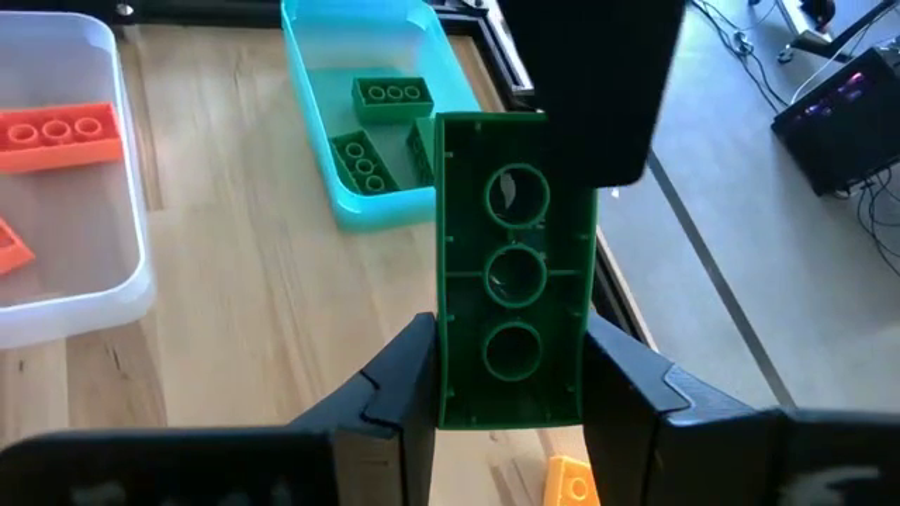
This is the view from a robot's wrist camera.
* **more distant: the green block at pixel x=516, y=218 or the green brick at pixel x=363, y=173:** The green brick
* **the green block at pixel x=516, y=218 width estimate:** 1.2 inches
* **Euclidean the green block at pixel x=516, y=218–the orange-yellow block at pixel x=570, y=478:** 10.6 inches
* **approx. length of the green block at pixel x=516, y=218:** 2.5 inches
